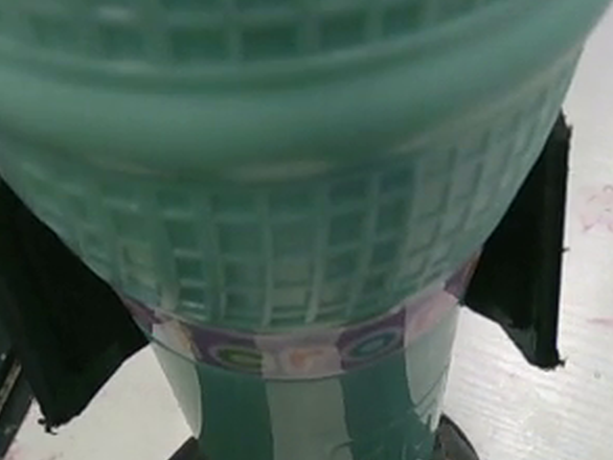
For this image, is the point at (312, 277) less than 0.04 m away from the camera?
No.
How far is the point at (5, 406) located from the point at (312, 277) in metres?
0.389 m.
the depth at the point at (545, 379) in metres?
0.391 m.
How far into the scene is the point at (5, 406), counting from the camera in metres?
0.414 m.
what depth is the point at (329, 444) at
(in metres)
0.098 m.
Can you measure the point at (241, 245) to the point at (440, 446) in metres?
0.074 m.
